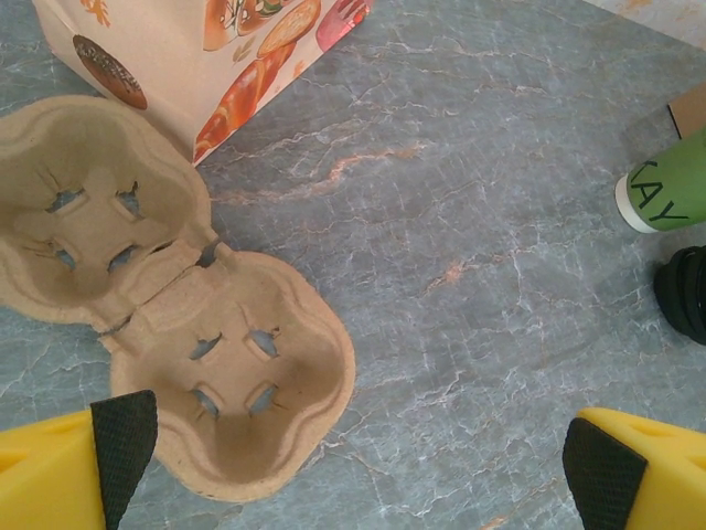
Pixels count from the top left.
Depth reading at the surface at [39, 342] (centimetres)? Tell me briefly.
The camera sees the surface at [39, 342] at a depth of 22.0 centimeters.

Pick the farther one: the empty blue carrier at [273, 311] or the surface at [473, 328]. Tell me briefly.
I don't see the empty blue carrier anywhere in the frame.

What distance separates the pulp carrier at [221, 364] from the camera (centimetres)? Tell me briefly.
Looking through the camera, the pulp carrier at [221, 364] is about 24.7 centimeters away.

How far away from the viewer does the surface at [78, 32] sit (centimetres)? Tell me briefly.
The surface at [78, 32] sits 21.4 centimeters from the camera.

